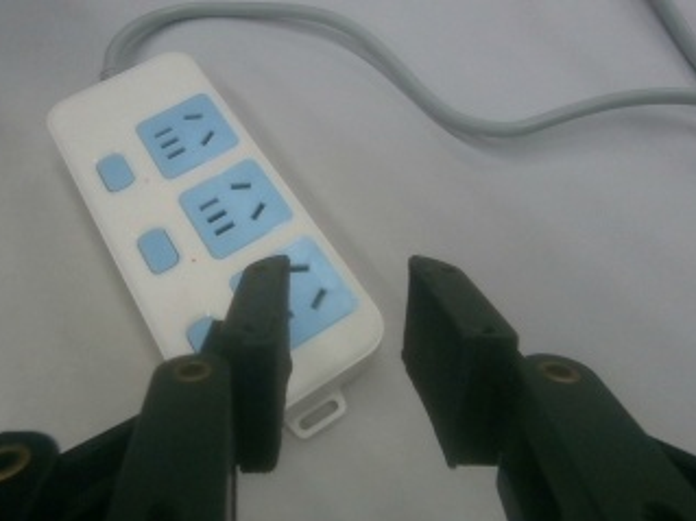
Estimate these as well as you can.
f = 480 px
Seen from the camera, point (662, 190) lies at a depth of 22.6 centimetres.
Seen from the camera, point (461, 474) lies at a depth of 17.3 centimetres.
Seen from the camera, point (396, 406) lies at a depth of 18.1 centimetres.
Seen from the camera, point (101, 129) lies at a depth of 19.1 centimetres.
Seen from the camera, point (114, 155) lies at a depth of 18.6 centimetres.
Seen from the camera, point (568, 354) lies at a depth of 19.3 centimetres.
